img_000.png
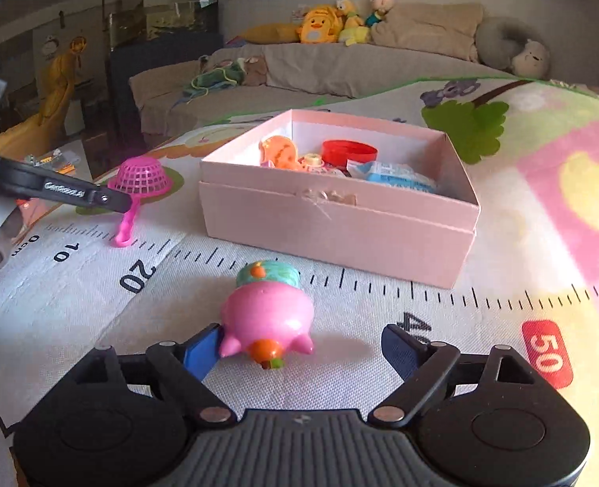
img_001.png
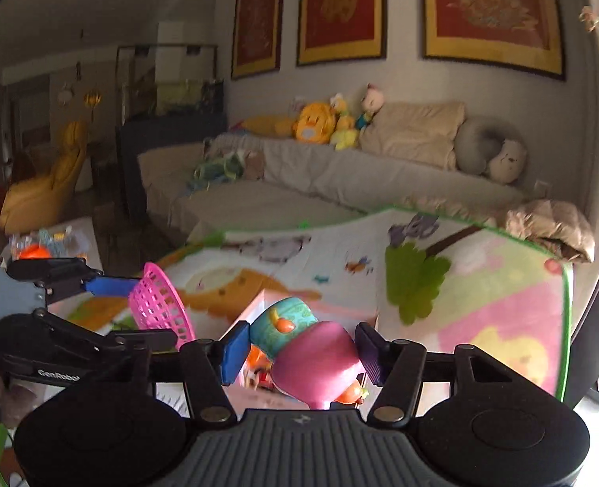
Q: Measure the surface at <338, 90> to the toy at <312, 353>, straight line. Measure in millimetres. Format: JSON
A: {"answer_mm": 1737}
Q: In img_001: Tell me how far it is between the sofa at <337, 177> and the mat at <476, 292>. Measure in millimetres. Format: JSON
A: {"answer_mm": 1098}
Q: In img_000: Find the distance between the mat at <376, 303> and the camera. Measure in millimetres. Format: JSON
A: {"answer_mm": 185}
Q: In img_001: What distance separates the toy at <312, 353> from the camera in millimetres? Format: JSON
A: {"answer_mm": 112}
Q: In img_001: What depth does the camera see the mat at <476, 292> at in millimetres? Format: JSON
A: {"answer_mm": 408}
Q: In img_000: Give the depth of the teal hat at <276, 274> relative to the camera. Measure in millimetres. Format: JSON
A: {"answer_mm": 162}
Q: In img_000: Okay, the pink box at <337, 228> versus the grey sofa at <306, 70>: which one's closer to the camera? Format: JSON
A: {"answer": "pink box"}
